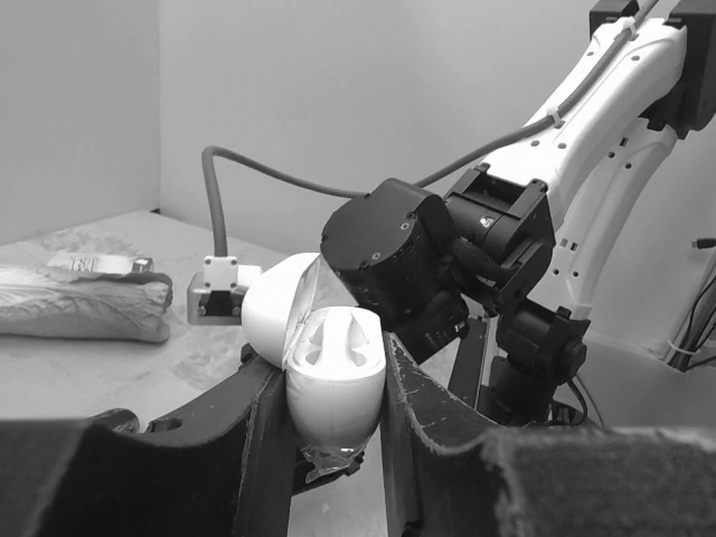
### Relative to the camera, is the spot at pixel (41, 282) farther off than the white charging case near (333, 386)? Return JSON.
{"result": true}

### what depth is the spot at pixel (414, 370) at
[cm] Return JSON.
{"result_cm": 10.6}

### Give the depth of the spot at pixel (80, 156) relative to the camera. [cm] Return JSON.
{"result_cm": 75.1}

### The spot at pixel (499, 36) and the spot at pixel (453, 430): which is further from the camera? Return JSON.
{"result": "spot at pixel (499, 36)"}

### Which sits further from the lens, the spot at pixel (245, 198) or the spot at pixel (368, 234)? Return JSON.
{"result": "spot at pixel (245, 198)"}

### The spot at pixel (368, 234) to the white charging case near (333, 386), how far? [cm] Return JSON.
{"result_cm": 14.7}

